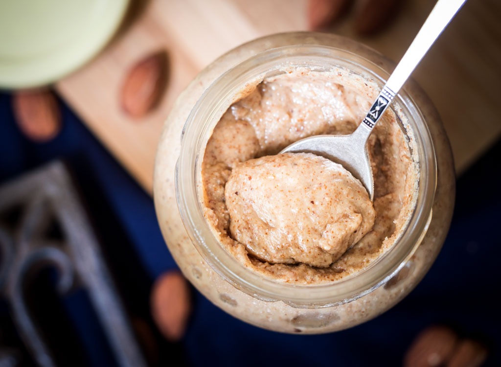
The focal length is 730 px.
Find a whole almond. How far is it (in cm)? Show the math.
Location: (170, 305)
Endpoints: (170, 271), (172, 341)
Apparent size = √((172 - 170)² + (341 - 271)²) = 70 px
Actual size ≈ 2.6 cm
Depth = focal length · actual size / apparent size = 730 · 2.6 / 70 = 27.1 cm
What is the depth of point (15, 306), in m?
0.27
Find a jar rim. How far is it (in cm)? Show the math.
Location: (193, 186)
Endpoints: (205, 92), (389, 278)
Apparent size = √((389 - 205)² + (278 - 92)²) = 262 px
Actual size ≈ 6.5 cm
Depth = focal length · actual size / apparent size = 730 · 6.5 / 262 = 18.1 cm
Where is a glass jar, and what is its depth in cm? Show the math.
Location: (261, 288)
Endpoints: (188, 87), (406, 293)
Apparent size = √((406 - 188)² + (293 - 87)²) = 300 px
Actual size ≈ 7.6 cm
Depth = focal length · actual size / apparent size = 730 · 7.6 / 300 = 18.5 cm
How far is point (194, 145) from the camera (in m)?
0.18
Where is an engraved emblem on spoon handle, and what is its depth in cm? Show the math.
Location: (378, 107)
Endpoints: (367, 126), (390, 89)
Apparent size = √((390 - 367)² + (126 - 89)²) = 44 px
Actual size ≈ 1.1 cm
Depth = focal length · actual size / apparent size = 730 · 1.1 / 44 = 18.3 cm
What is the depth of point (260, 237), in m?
0.19
